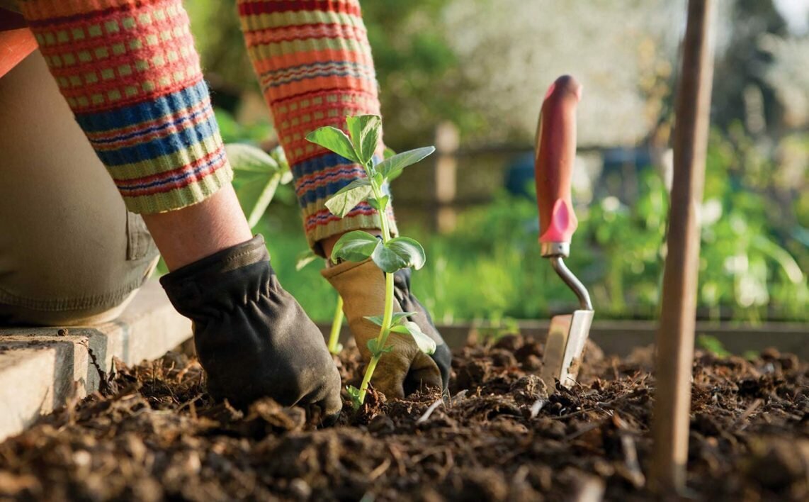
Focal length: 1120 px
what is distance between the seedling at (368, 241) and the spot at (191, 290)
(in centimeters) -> The distance is about 15.2 centimeters.
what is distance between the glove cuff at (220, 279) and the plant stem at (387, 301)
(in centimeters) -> The distance is about 15.4 centimeters.
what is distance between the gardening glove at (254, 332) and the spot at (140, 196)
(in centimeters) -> The distance is about 14.3 centimeters.
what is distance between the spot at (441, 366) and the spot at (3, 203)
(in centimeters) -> The distance is about 46.2 centimeters.
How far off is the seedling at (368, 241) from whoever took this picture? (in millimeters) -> I'd estimate 947 millimeters.
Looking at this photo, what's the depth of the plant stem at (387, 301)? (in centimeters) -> It's 97.9 centimeters away.
